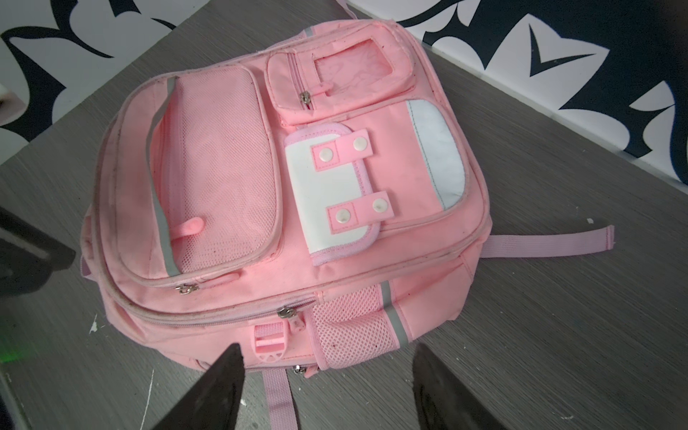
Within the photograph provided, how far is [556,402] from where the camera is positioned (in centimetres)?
24.4

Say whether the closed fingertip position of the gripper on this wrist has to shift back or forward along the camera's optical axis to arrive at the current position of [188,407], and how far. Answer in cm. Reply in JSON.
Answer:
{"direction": "back", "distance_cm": 2.6}

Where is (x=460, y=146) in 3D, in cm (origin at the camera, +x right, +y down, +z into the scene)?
(12.7, -6.3, 23.4)

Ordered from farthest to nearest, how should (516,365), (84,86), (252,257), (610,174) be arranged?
(84,86) → (610,174) → (516,365) → (252,257)

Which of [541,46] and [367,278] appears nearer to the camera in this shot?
[367,278]

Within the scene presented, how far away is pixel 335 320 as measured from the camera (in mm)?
208

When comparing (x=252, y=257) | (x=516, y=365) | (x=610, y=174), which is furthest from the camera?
(x=610, y=174)

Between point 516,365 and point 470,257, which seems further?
point 516,365

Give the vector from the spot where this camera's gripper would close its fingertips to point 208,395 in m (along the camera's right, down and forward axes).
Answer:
(-0.035, 0.000, -0.022)

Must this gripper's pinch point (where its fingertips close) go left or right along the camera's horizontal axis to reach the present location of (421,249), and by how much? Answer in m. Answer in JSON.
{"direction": "right", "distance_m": 0.082}

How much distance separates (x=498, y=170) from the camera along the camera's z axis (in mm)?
329

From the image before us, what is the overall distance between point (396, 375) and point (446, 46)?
0.477 m

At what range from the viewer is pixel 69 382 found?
28.2 cm

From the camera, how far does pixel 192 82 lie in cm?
27.4

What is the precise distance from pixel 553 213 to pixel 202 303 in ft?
1.340

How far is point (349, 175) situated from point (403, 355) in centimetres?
19.5

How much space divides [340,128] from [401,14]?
34.2 cm

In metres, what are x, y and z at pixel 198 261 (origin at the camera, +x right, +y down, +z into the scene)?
(-0.110, 0.036, 0.203)

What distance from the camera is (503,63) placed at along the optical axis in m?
0.375

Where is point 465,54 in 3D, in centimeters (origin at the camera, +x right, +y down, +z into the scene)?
(22.5, -25.2, 40.1)

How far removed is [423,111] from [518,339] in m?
0.253

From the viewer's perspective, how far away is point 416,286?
0.217m

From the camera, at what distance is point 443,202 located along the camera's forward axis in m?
0.218

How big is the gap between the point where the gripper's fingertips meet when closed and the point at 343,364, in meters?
0.129

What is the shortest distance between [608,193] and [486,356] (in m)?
0.257

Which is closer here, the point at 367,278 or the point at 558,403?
the point at 367,278

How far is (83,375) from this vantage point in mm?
284
